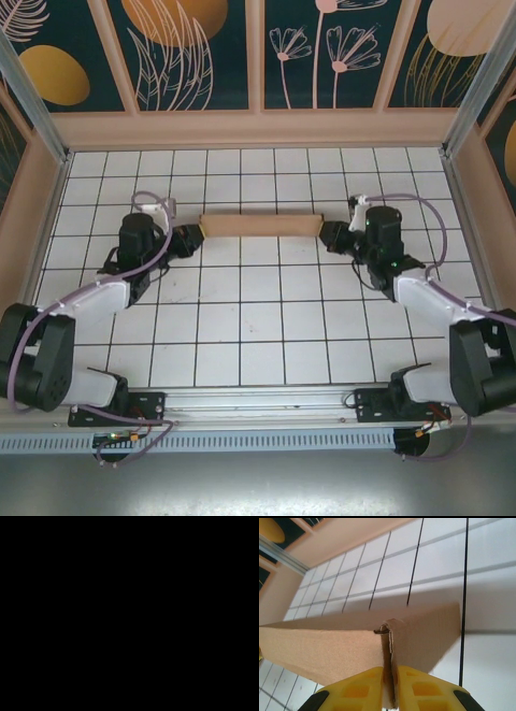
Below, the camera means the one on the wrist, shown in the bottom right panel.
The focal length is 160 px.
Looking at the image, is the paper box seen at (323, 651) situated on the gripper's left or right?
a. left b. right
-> a
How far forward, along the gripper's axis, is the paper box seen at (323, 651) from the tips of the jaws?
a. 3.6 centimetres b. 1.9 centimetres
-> a
